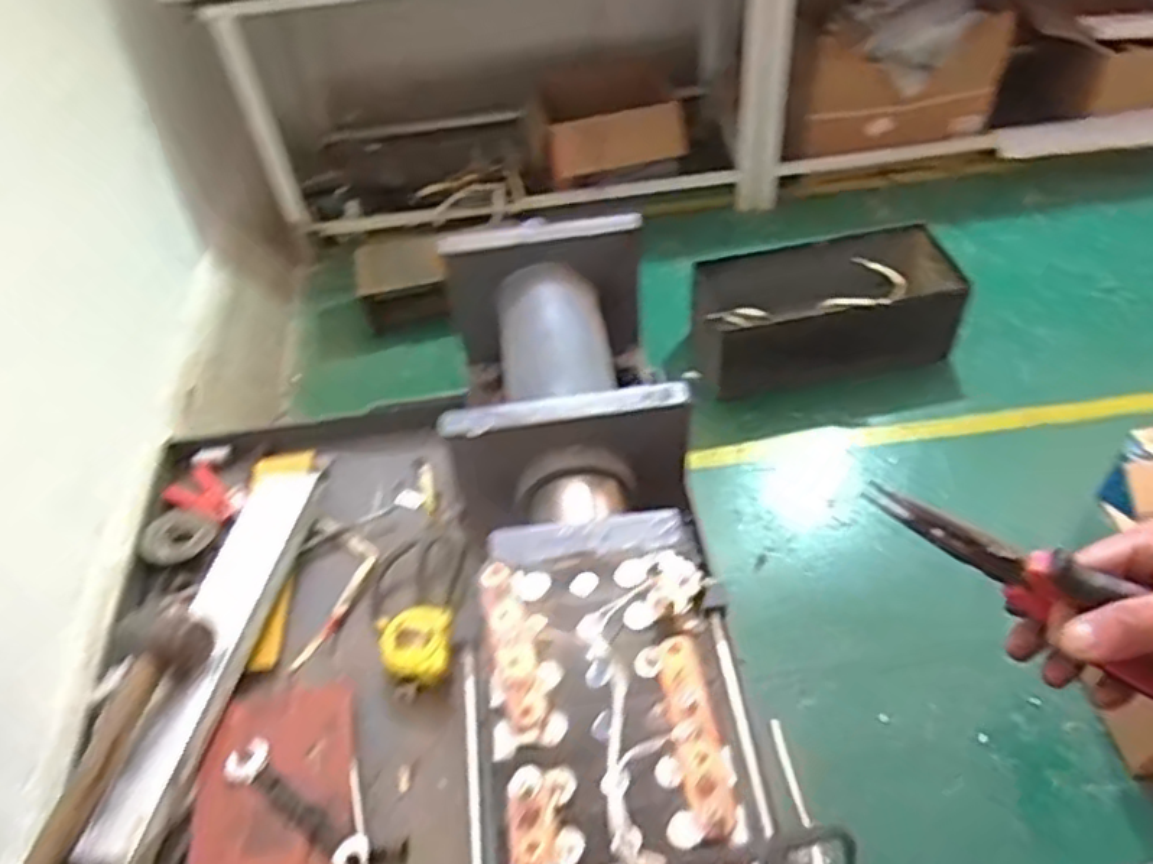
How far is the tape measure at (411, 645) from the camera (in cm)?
81.9
